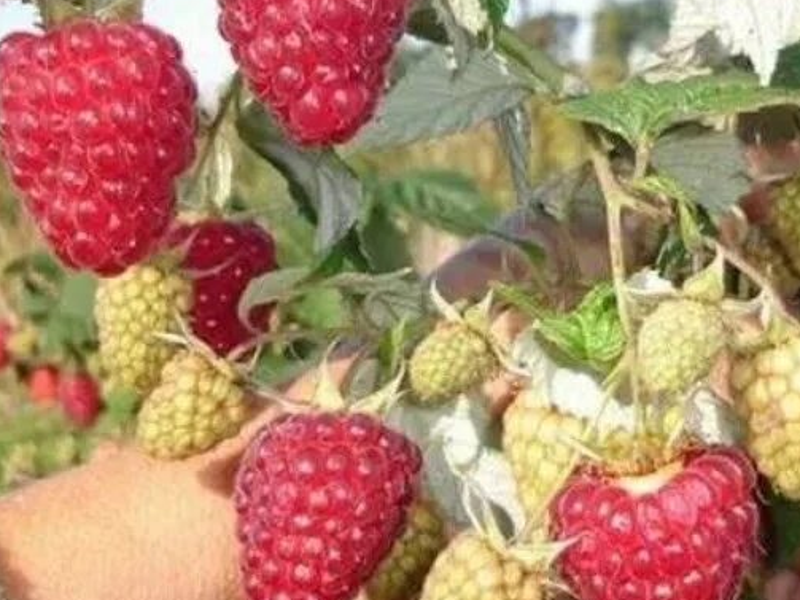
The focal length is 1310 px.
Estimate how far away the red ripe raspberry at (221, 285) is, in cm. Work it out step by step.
Edges: (221, 216), (221, 355)
True span ≈ 2.2 cm
Span in the image = 355 - 216 = 139 px
Distance from the camera = focal length × true span / span in the image = 1310 × 2.2 / 139 = 20.7 cm
